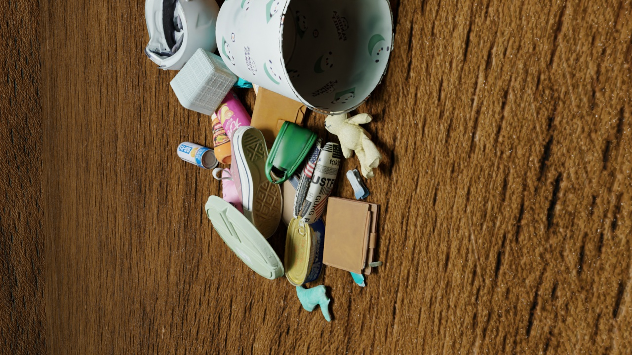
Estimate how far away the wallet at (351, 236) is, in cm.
83.2
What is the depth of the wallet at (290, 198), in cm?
95.4
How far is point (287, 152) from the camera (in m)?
0.83
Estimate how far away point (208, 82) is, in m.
0.96
